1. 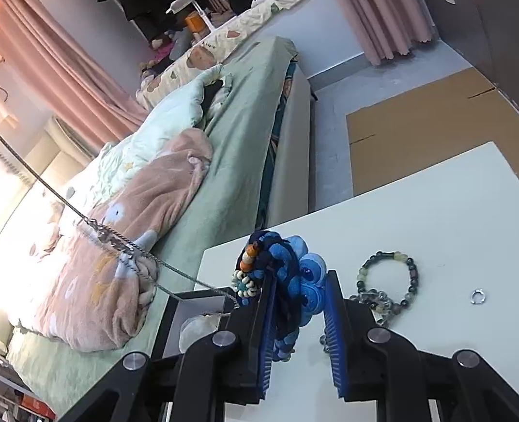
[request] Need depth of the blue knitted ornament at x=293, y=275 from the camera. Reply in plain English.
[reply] From where the picture was taken, the blue knitted ornament at x=293, y=275 is about 4.5 inches away.
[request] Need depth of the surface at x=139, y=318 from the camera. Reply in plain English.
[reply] From the lens, the surface at x=139, y=318 is about 18.7 inches away.
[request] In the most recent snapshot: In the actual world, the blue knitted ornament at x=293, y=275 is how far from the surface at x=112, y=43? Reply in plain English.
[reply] distance from the blue knitted ornament at x=293, y=275 to the surface at x=112, y=43 is roughly 104.3 inches
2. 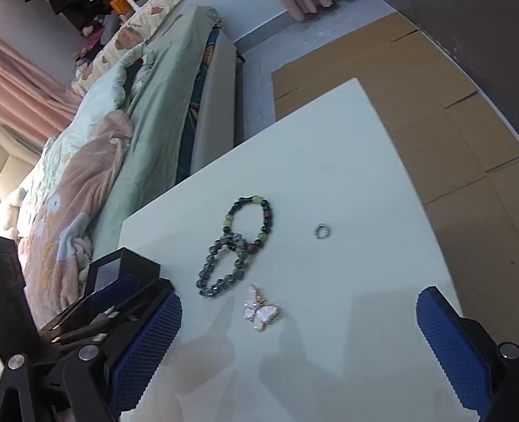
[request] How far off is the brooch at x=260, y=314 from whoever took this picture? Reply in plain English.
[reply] The distance from the camera to the brooch at x=260, y=314 is 9.6 inches.
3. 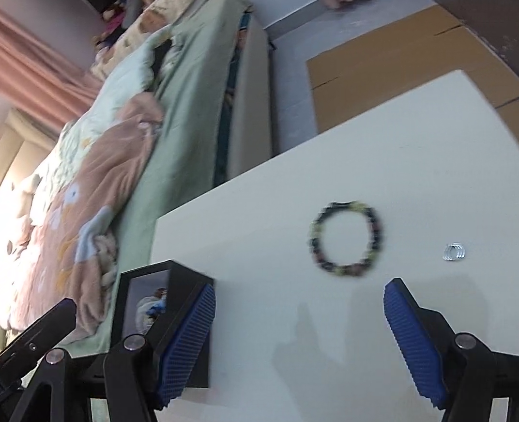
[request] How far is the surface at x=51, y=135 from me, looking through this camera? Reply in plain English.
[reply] Relative to the camera, the surface at x=51, y=135 sits at a depth of 80.9 inches.
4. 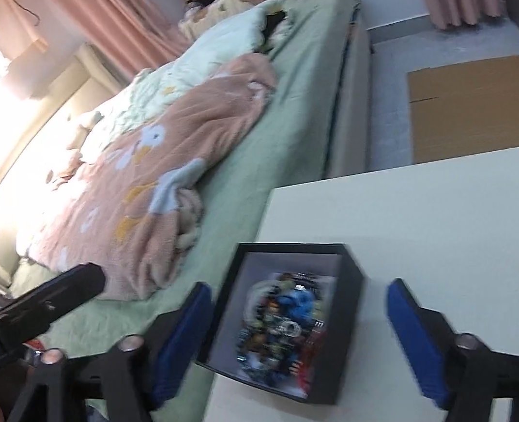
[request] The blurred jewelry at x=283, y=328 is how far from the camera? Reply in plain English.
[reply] The distance between the lens and the blurred jewelry at x=283, y=328 is 8.8 inches.
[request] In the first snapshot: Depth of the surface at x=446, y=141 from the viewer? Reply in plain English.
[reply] Looking through the camera, the surface at x=446, y=141 is about 33.5 inches away.
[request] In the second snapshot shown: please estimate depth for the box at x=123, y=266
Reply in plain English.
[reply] From the lens, the box at x=123, y=266 is about 12.7 inches away.
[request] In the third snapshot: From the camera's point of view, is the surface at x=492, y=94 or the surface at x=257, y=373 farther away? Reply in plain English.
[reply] Between the surface at x=257, y=373 and the surface at x=492, y=94, the one lying at greater depth is the surface at x=492, y=94.
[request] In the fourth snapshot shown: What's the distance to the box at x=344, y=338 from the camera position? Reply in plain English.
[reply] The z-distance from the camera to the box at x=344, y=338 is 7.9 inches.
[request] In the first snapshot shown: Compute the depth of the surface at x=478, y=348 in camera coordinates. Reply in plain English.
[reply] Relative to the camera, the surface at x=478, y=348 sits at a depth of 6.4 inches.
